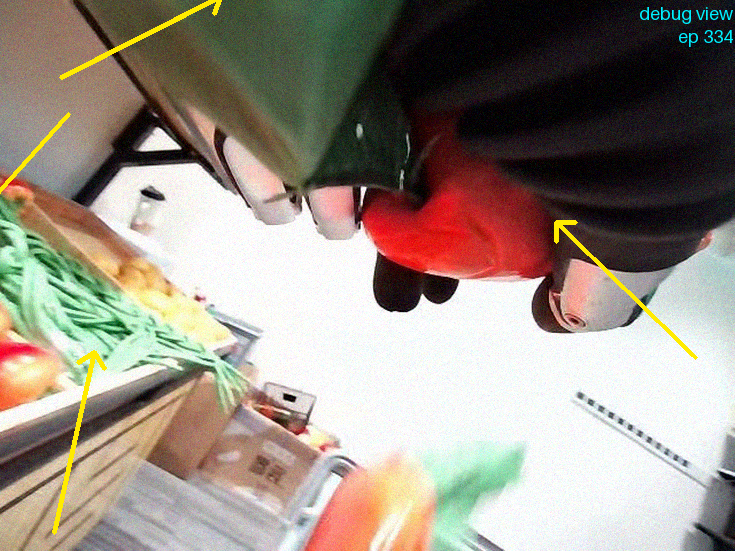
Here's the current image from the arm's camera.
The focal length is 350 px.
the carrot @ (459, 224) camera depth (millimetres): 89
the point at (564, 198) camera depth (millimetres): 62
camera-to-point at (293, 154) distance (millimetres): 66
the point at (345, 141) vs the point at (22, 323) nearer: point at (345, 141)
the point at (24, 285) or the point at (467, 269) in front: point at (467, 269)
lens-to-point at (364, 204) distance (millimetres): 109
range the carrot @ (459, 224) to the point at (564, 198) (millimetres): 29
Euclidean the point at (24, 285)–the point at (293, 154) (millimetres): 547
